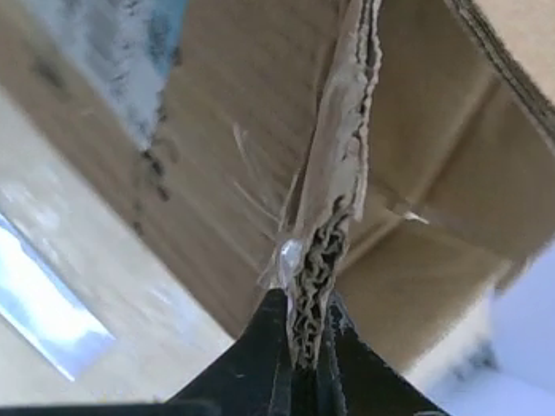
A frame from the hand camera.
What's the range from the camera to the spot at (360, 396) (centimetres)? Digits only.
8
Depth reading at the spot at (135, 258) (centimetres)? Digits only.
51
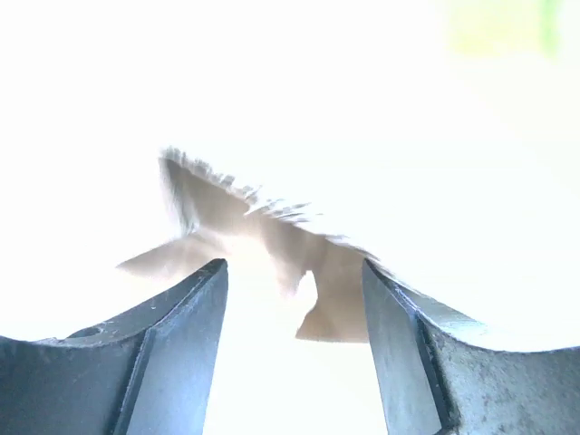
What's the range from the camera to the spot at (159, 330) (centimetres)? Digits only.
8
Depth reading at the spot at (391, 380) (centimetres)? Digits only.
10
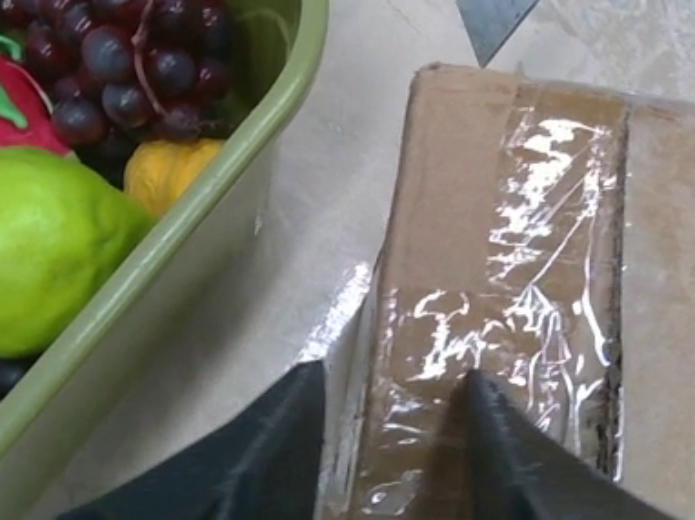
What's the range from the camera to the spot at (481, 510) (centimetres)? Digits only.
11
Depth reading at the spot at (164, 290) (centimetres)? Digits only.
25
